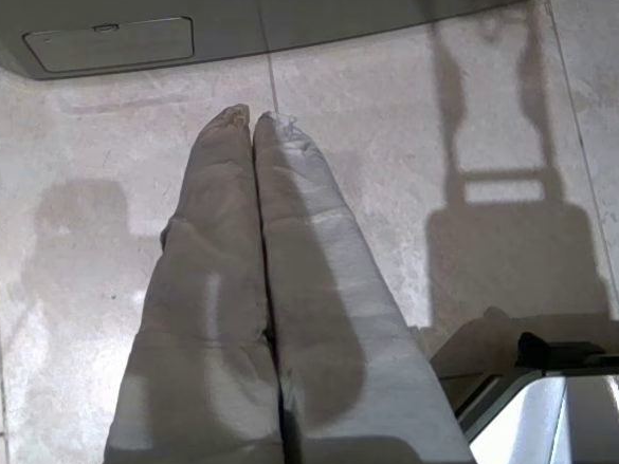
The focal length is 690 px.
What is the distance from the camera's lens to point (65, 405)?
0.721 meters

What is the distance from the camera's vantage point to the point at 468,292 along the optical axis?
795 mm

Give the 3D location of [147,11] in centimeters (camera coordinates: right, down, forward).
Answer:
(-14.7, -20.1, 60.4)

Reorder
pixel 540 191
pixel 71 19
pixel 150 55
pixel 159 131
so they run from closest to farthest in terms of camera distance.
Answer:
pixel 71 19
pixel 150 55
pixel 159 131
pixel 540 191

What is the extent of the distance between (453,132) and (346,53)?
0.491 feet

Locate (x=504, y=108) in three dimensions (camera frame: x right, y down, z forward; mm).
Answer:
(215, -142, 823)

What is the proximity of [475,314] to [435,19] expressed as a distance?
0.328m

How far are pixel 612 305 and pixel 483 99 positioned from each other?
26.0 centimetres

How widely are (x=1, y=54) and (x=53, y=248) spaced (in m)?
0.218

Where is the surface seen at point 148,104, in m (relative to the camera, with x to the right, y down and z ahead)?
(-0.183, -0.146, 0.765)

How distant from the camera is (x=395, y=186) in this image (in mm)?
795

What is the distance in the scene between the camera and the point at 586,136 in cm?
83.2

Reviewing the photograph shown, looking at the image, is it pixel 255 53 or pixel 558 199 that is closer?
pixel 255 53

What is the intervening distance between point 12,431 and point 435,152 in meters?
0.553

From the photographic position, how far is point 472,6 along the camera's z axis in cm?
79.1

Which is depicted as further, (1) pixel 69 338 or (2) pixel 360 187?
(2) pixel 360 187

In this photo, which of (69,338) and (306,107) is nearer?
(69,338)

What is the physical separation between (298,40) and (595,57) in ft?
1.129

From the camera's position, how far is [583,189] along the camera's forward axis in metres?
0.825

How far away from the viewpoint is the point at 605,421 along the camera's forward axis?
0.536 m

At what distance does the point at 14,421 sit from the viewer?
0.712m

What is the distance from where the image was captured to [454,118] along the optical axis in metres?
0.813

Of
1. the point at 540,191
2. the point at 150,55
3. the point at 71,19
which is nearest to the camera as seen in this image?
the point at 71,19
